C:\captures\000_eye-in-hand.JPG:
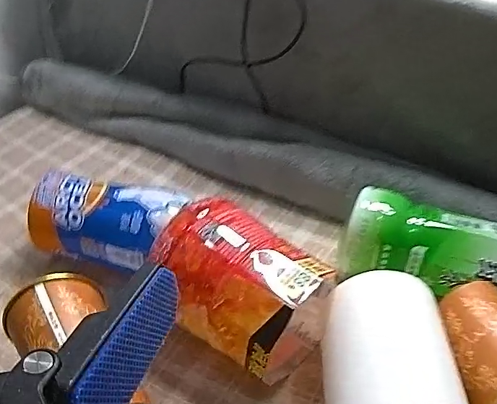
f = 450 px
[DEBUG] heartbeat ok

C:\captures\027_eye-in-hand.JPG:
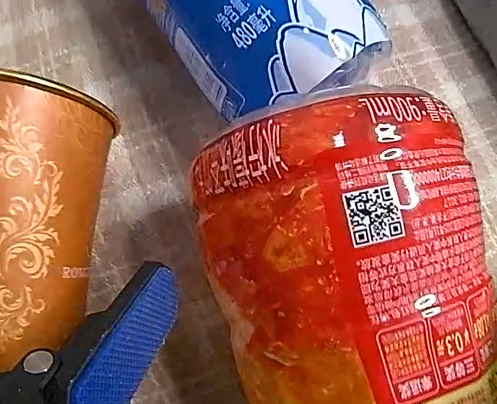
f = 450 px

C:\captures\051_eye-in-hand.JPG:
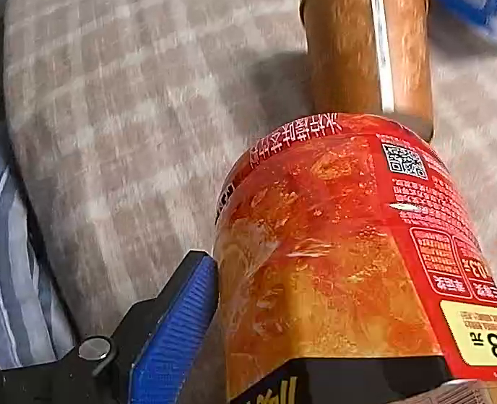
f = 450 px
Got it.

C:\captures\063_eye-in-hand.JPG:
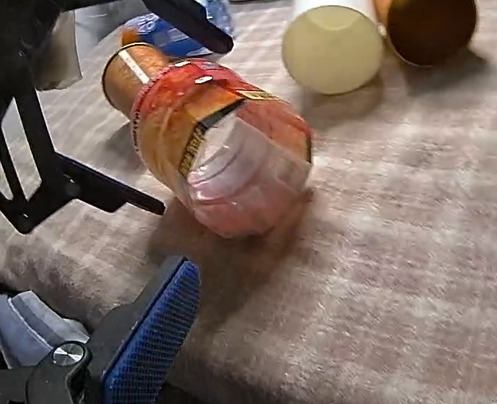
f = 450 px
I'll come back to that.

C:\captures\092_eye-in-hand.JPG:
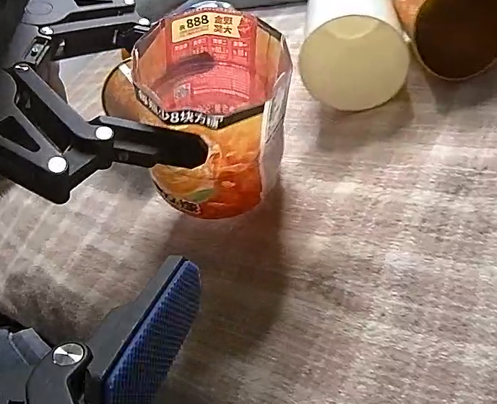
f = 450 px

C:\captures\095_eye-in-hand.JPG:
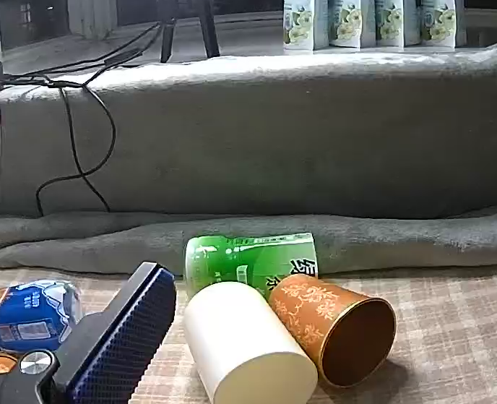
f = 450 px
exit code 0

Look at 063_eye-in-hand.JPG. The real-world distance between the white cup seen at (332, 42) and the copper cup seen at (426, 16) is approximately 2.9 inches.
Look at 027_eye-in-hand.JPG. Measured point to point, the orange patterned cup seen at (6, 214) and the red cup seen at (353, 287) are 3.6 inches apart.
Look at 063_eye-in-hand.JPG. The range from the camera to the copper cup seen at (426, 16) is 11.3 inches.
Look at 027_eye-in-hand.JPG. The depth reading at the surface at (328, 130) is 3.8 inches.
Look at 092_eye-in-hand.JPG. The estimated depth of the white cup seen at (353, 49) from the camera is 10.5 inches.
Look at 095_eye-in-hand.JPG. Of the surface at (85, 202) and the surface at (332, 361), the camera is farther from the surface at (85, 202).
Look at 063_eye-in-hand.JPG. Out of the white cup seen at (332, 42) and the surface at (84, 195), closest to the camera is the surface at (84, 195).
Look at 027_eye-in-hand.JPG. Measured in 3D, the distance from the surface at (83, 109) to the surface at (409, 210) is 3.7 inches.
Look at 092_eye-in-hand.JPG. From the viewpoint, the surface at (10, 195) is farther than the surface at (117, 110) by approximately 4.6 inches.
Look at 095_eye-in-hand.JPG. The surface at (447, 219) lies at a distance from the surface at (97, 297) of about 14.7 inches.
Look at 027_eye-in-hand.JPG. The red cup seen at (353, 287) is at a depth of 3.6 inches.
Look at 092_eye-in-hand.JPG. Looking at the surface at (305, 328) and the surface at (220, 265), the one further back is the surface at (220, 265).
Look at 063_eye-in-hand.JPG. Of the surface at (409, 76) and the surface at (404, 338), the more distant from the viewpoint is the surface at (409, 76).
